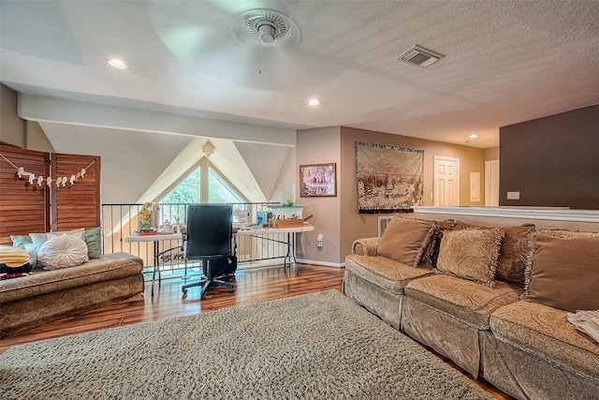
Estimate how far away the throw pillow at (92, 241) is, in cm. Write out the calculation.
Opposite edges: (92, 227), (92, 259)
True size ≈ 37.5 cm
Size in the image = 259 - 227 = 32 px
Focal length ≈ 250 px
Depth = focal length * true size / size in the image = 250 * 37.5 / 32 = 293.0 cm
